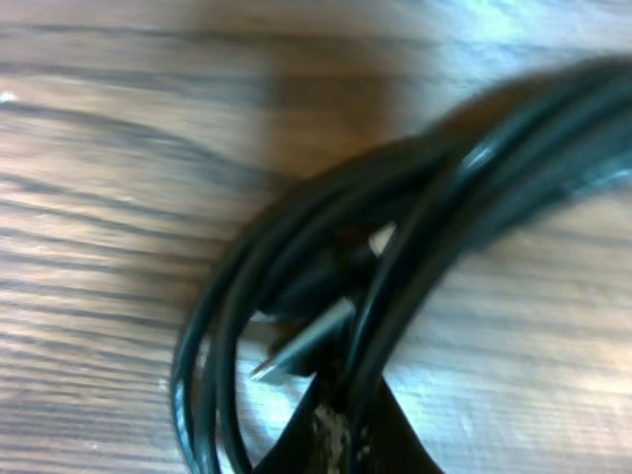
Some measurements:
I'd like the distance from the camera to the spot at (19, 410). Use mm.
Roughly 110 millimetres.
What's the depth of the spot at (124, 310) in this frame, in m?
Roughly 0.099 metres.
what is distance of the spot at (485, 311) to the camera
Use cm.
Roughly 9.2 centimetres.
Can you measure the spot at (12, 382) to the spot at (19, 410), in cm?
Roughly 0.8 centimetres.
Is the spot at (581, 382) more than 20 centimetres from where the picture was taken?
No.
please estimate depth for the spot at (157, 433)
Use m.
Roughly 0.109 metres.
